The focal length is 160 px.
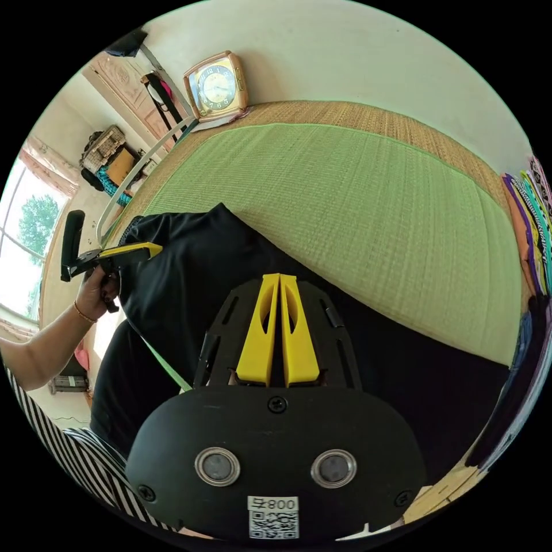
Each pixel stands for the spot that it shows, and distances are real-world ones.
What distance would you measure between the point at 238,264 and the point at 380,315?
0.240 m

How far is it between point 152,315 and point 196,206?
303mm

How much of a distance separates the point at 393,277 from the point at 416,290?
0.046m

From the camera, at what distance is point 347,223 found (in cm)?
26.7

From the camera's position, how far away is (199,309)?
26.8 centimetres

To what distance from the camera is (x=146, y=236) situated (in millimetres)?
364

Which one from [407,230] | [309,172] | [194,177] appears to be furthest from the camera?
[194,177]

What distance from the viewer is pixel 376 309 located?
22.0cm

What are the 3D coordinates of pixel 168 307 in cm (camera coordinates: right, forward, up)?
(-22.4, 28.5, -5.6)

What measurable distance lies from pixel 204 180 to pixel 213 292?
1.225 feet

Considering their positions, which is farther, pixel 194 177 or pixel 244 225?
pixel 194 177

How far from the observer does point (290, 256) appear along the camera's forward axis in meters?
0.257

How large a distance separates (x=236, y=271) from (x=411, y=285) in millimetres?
295

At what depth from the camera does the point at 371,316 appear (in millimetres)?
210

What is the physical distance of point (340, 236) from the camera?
0.265 metres

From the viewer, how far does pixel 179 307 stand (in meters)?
0.279

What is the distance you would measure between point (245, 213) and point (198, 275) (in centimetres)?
16.4

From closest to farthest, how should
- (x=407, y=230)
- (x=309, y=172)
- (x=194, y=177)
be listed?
(x=407, y=230), (x=309, y=172), (x=194, y=177)

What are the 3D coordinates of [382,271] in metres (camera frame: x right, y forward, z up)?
(0.170, 0.232, 0.015)

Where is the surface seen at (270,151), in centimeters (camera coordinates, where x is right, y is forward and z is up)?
(-2.1, 37.8, 36.9)

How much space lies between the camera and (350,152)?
0.305 meters

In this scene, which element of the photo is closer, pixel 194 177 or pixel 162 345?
pixel 162 345

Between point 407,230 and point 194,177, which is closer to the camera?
point 407,230
